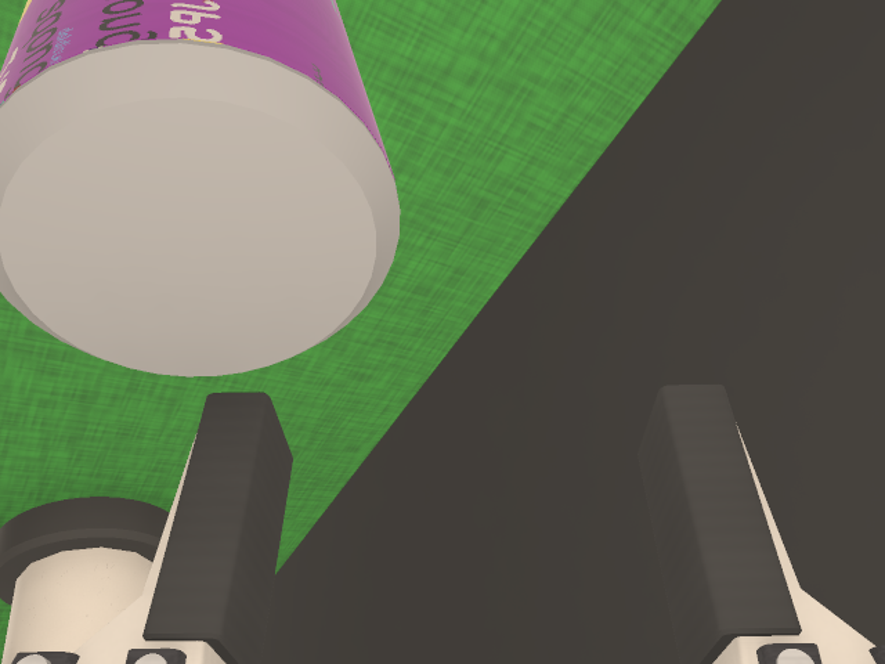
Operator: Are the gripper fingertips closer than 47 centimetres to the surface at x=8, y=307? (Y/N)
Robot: Y
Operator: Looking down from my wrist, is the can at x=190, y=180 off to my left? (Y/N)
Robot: Y
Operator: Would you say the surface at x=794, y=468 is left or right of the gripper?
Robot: right
